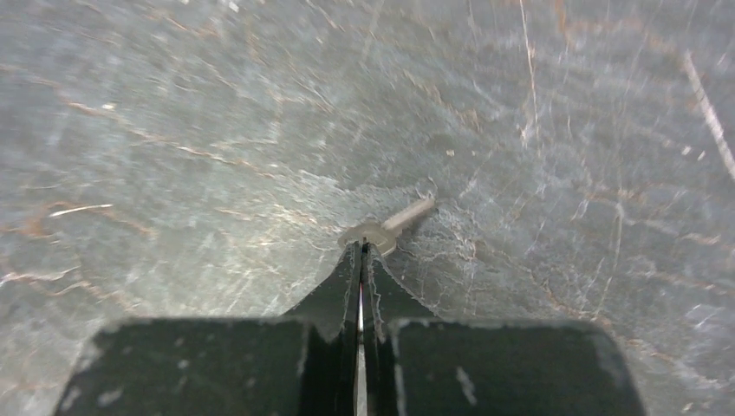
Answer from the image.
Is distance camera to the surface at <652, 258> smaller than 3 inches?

No

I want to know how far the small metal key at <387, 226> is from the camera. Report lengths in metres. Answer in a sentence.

The range from the camera to the small metal key at <387, 226> is 0.186 metres.

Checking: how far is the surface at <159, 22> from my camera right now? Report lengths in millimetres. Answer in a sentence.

Looking through the camera, the surface at <159, 22> is about 212 millimetres away.

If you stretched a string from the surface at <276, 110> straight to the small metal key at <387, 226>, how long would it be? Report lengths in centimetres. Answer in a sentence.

The surface at <276, 110> and the small metal key at <387, 226> sit about 8.6 centimetres from each other.

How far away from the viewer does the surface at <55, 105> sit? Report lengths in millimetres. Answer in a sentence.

The distance from the camera to the surface at <55, 105> is 210 millimetres.

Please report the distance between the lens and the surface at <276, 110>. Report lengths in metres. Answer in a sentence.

From where the picture was taken, the surface at <276, 110> is about 0.200 metres away.

